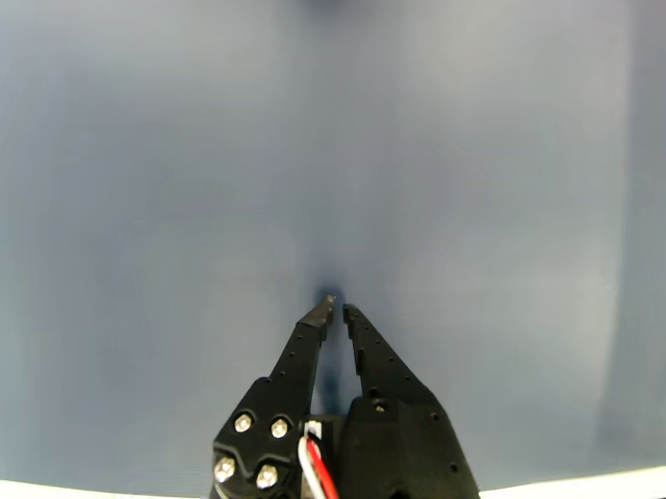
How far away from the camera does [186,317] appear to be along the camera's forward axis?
0.151 m

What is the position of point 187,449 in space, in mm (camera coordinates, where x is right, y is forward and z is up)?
(-84, 156, -123)

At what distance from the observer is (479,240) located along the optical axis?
14.7cm

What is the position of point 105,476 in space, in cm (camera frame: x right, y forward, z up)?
(-13.9, 15.8, -14.3)

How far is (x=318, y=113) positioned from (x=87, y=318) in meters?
0.181

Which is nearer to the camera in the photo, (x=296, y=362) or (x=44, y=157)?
(x=296, y=362)

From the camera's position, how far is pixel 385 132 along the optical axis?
14.4 cm

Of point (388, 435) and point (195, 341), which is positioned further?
point (195, 341)

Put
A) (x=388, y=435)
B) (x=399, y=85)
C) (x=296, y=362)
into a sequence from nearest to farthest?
(x=388, y=435) < (x=296, y=362) < (x=399, y=85)

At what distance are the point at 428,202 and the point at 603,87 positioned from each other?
0.120 meters

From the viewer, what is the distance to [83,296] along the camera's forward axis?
151 mm

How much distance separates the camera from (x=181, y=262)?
0.489 feet

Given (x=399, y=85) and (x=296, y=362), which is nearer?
(x=296, y=362)

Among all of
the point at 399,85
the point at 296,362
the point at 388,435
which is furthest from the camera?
the point at 399,85

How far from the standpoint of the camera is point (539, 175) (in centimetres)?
14.5

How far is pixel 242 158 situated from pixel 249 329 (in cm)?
9.9

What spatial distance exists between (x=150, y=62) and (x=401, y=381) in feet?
0.668

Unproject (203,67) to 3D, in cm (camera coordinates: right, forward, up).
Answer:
(-6.9, 14.3, 10.2)

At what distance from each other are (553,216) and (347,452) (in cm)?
16.4

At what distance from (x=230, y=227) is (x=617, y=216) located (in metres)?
0.225

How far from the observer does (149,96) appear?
14.4 centimetres

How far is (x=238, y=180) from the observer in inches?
5.74

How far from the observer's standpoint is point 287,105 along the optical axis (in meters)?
0.144
